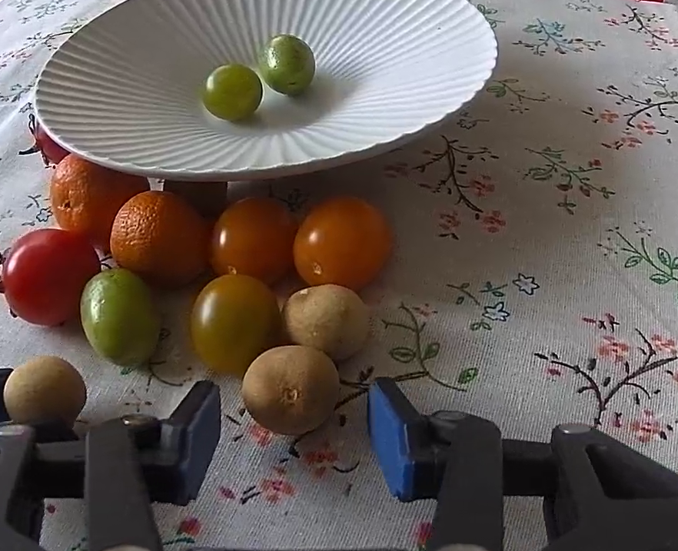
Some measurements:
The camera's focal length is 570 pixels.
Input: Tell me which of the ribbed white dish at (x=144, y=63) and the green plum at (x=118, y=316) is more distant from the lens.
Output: The ribbed white dish.
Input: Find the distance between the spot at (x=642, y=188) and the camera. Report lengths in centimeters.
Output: About 22.0 cm.
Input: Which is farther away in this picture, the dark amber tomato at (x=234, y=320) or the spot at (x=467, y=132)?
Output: The spot at (x=467, y=132).
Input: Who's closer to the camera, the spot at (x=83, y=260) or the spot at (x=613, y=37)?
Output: The spot at (x=83, y=260).
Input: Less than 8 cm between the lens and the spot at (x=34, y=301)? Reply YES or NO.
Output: NO.
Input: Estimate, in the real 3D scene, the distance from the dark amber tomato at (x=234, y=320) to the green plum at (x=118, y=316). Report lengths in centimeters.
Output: About 4.0 cm.
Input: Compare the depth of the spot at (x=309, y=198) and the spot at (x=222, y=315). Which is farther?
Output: The spot at (x=309, y=198).
